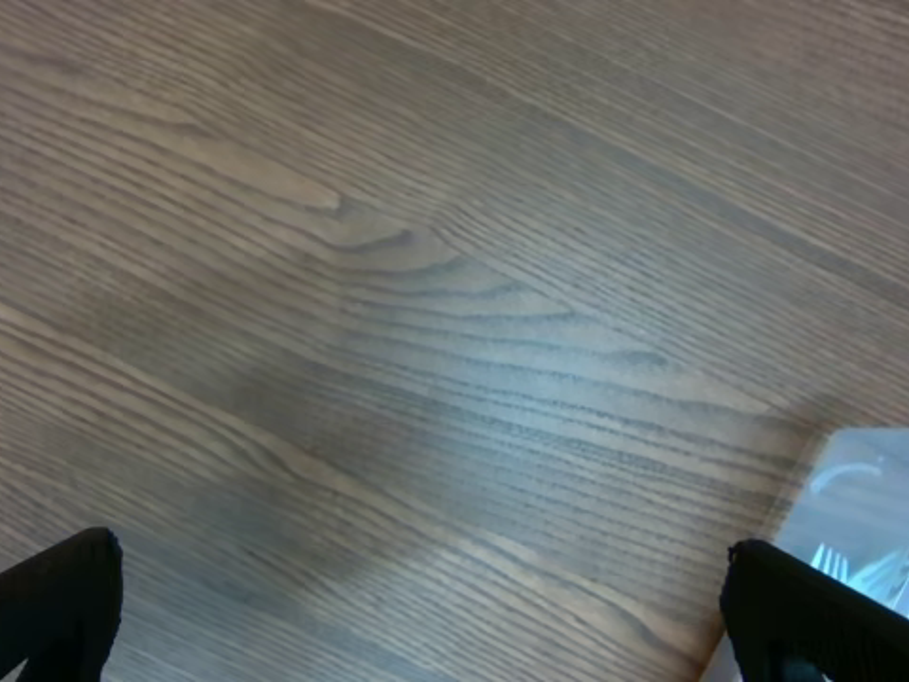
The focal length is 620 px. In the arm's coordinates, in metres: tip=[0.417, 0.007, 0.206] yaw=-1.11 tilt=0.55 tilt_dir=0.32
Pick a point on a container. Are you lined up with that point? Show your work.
Container: at (908, 520)
Where the gripper would land: (388, 445)
Gap right in the image ≈ 0.202 m
Gap up in the image ≈ -0.022 m
Image right, in the arm's axes = (cos(yaw), sin(yaw)) = (cos(-1.11), sin(-1.11)) = (0.445, -0.896)
Image up, in the arm's axes = (-sin(yaw), cos(yaw)) = (0.896, 0.445)
Move = gap right * image right + gap up * image up = 0.202 * (0.445, -0.896) + (-0.022) * (0.896, 0.445) = (0.070, -0.191) m
Goal = tip + move = (0.417, 0.007) + (0.070, -0.191) = (0.487, -0.184) m
Length of the move = sqrt(0.070^2 + (-0.191)^2) = 0.203 m
Lined up (within 0.02 m)? 0.203 >= 0.02, so no
